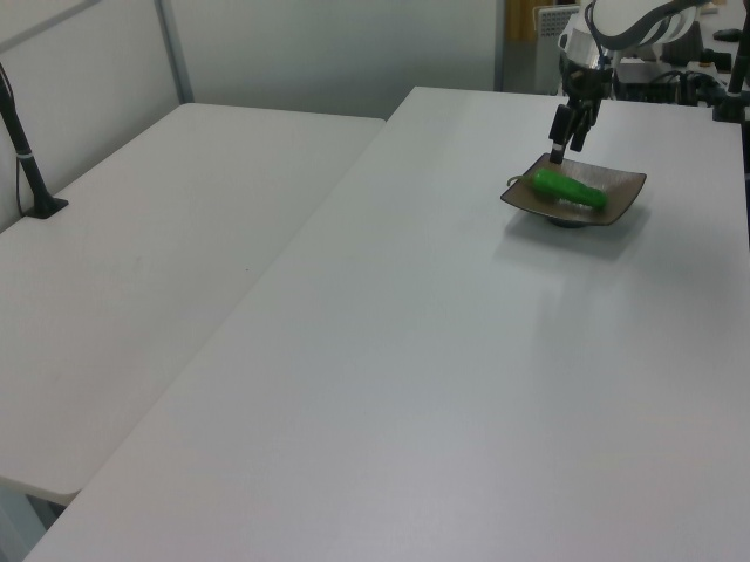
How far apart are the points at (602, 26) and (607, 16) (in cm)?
1.5
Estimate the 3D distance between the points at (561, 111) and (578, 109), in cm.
3.5
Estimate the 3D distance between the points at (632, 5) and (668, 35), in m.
0.110
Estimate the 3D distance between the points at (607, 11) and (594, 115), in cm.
29.3
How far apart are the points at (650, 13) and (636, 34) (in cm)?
3.4
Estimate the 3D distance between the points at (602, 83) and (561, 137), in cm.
10.9
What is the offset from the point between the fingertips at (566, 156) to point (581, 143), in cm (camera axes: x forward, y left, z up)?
2.0, -3.3, 2.7
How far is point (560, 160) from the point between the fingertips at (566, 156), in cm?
5.1
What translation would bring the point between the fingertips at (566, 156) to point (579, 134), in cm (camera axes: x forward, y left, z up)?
1.6, -2.8, 4.3
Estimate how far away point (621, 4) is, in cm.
100.5
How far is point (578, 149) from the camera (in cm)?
131.6
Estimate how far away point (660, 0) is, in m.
0.977
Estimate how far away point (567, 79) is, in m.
1.210
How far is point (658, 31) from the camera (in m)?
1.038
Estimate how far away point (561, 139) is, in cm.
120.5
